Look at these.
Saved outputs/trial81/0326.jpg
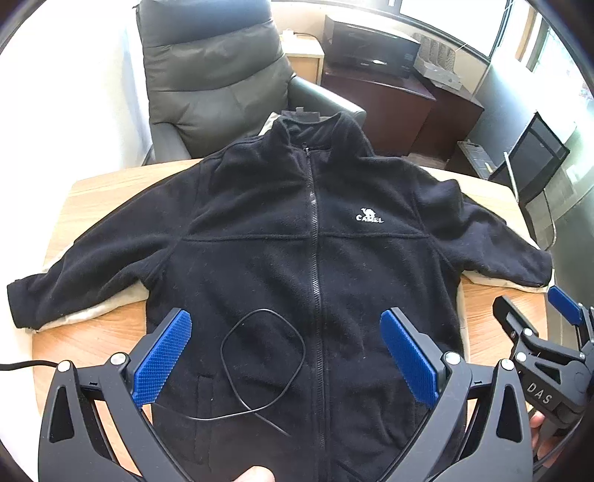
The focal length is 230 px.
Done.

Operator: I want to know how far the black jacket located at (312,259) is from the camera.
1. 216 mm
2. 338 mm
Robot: 2
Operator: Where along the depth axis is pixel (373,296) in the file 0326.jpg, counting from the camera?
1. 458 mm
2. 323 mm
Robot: 2
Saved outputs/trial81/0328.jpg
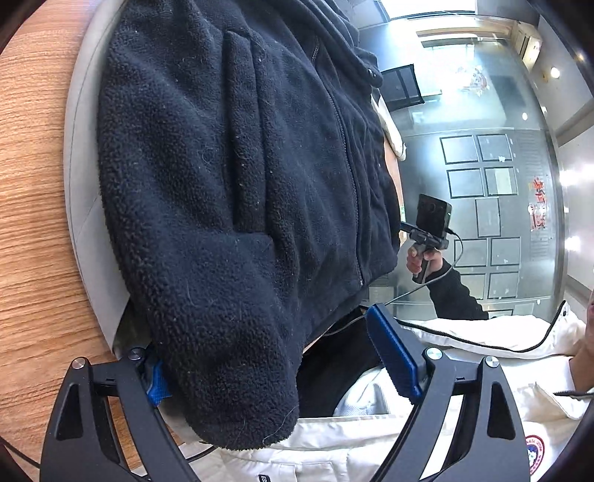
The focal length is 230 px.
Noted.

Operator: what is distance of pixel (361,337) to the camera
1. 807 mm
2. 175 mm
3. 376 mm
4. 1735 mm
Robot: 3
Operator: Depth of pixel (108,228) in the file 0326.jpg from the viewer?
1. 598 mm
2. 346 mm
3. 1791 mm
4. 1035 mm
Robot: 2
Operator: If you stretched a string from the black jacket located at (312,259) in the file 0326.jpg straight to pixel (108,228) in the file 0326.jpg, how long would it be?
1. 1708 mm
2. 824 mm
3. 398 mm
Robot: 3
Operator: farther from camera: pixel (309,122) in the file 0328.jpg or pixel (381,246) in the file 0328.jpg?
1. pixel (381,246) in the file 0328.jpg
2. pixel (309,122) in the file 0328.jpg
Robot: 1
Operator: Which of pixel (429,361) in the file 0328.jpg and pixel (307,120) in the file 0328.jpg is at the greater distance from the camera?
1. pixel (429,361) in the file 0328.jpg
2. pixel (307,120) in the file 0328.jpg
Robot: 2
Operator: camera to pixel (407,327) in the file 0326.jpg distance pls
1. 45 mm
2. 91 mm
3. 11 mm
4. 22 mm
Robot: 2
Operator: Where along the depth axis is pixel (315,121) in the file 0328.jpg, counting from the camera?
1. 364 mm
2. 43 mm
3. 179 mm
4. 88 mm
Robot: 3
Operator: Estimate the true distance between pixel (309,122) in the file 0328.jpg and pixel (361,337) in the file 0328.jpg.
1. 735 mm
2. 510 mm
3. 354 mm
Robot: 3
